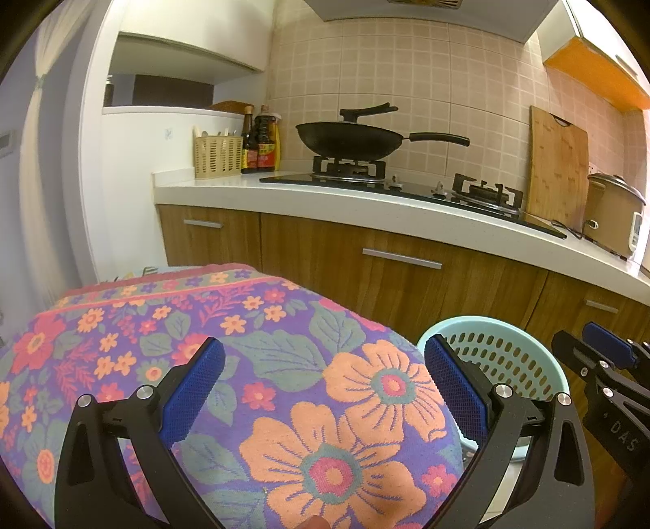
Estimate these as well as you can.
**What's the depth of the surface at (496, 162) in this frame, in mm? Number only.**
729

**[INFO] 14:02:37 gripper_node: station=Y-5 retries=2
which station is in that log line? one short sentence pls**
The station in the log line is Y-5.

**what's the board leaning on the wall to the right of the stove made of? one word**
Wood

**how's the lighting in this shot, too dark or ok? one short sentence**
The lighting is fine, the scene is bright and easy to see.

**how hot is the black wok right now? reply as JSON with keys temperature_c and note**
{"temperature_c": null, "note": "can't tell the wok's temperature from a photo"}

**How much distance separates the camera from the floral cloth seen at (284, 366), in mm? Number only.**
211

